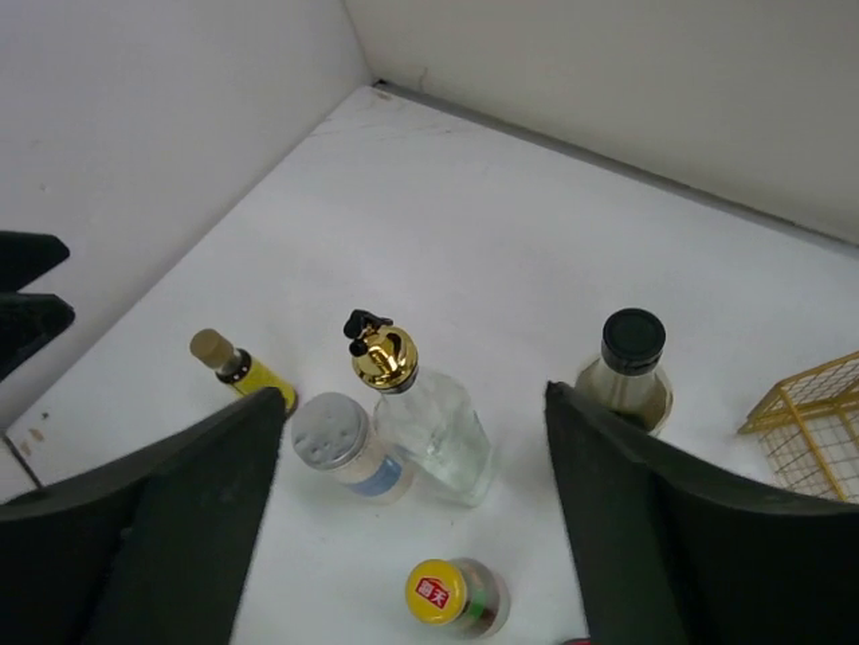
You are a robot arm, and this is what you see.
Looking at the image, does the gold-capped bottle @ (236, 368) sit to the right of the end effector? No
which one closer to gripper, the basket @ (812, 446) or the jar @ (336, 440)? The jar
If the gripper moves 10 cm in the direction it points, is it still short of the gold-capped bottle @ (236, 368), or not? Yes
